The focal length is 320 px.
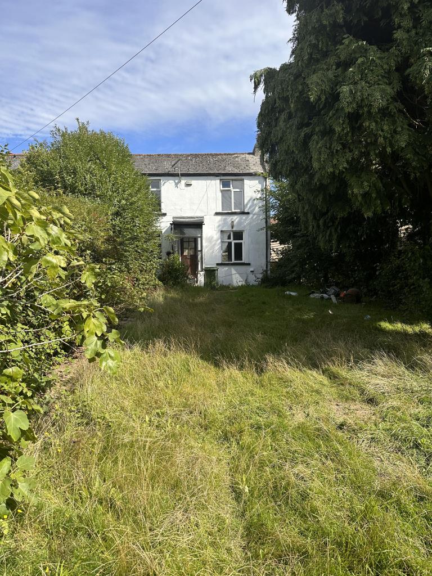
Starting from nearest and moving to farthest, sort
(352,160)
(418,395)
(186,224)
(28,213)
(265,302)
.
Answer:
(28,213), (418,395), (352,160), (265,302), (186,224)

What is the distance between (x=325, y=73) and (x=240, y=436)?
5270 mm

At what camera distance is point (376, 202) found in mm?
5207

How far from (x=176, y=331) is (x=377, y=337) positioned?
3651 millimetres

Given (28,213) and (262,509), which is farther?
(262,509)

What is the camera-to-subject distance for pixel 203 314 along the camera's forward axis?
7793 mm

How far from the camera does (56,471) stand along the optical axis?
262cm

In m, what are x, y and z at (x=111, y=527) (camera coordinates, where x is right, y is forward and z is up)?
(-0.68, 2.10, -1.55)

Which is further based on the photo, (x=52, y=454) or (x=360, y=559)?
(x=52, y=454)

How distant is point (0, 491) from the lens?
1.51m

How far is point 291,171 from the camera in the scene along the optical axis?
6.27m

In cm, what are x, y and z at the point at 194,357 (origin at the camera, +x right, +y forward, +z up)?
(-33, 491, -105)

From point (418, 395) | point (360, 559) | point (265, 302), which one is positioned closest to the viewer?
point (360, 559)

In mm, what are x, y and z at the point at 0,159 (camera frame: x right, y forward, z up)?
(-1569, 2357, 935)

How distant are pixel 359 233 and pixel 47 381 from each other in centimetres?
709

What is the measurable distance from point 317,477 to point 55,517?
1.91 metres

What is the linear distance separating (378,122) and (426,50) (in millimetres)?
993

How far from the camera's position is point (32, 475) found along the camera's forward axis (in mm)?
2574

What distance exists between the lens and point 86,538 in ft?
6.82

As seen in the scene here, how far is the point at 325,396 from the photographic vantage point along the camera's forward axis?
3.71 m

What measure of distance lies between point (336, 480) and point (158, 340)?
12.1 feet

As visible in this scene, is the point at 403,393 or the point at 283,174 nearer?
the point at 403,393

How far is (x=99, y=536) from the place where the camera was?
6.77 feet
